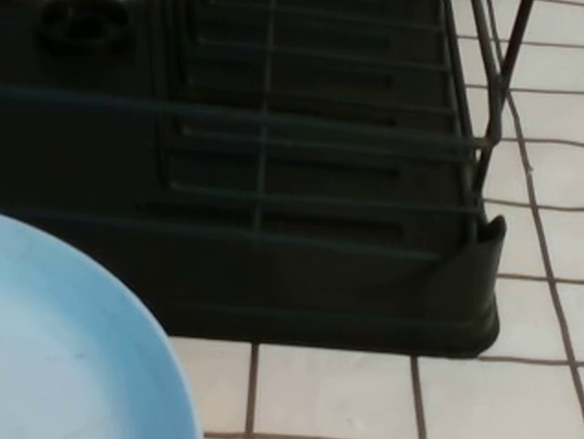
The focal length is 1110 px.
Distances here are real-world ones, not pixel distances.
how far pixel [247, 401] from pixel [557, 322]
A rough figure will do. approximately 11 centimetres
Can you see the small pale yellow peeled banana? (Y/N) N
Determine whether pixel [13, 135] is positioned at a distance of less than 20 centimetres from the camera. (Y/N) N
